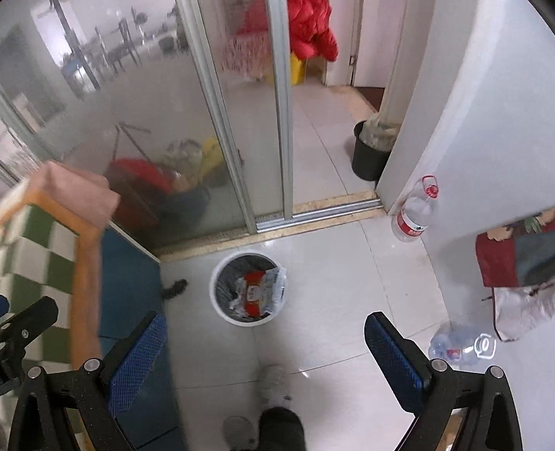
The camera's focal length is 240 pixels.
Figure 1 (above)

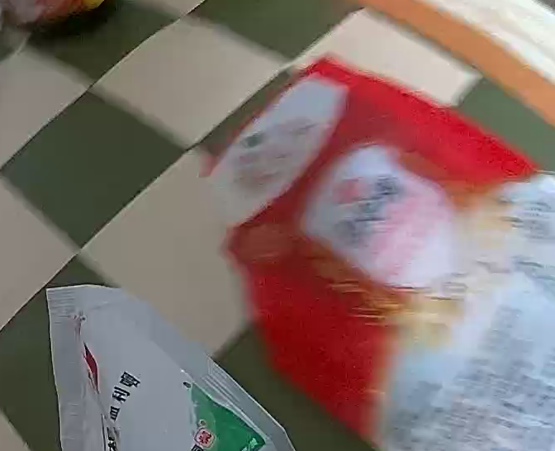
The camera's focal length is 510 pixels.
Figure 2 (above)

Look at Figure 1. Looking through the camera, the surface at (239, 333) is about 88.9 cm away.
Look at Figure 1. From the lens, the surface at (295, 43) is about 120.9 cm away.
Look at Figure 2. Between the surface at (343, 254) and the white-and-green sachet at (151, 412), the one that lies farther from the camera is the surface at (343, 254).
